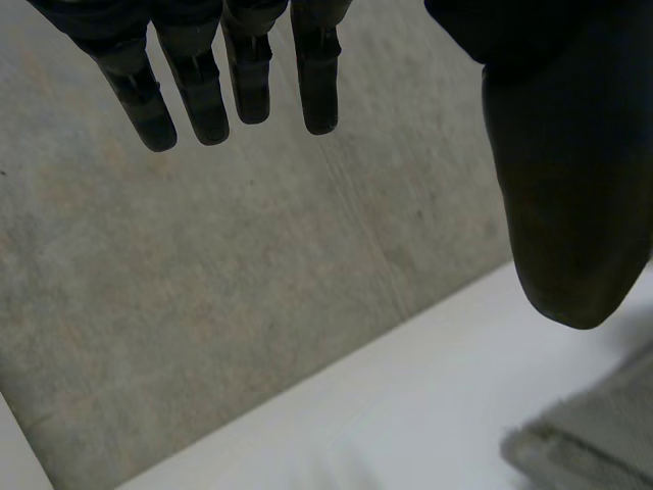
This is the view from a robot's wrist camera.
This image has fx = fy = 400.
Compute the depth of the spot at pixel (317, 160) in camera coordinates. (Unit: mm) I'd say 653 millimeters.
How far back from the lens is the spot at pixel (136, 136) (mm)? It's 593 millimeters away.
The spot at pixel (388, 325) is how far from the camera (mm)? Depth: 666 millimeters.
